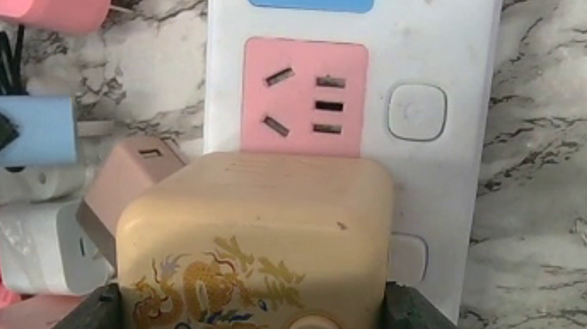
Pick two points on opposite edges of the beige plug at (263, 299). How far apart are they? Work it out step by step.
Physical size ≈ 5.3 cm
Edges: (122, 288), (379, 309)
Size in pixels = √((379 - 122)² + (309 - 288)²) = 258 px
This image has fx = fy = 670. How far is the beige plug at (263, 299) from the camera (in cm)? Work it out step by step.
Depth = focal length · physical size / size in pixels = 670 · 5.3 / 258 = 13.8 cm
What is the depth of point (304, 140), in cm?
18.3
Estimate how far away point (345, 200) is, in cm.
13.9
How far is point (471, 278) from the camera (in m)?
0.215
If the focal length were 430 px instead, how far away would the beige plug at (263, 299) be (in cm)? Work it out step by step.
Depth = focal length · physical size / size in pixels = 430 · 5.3 / 258 = 8.8 cm
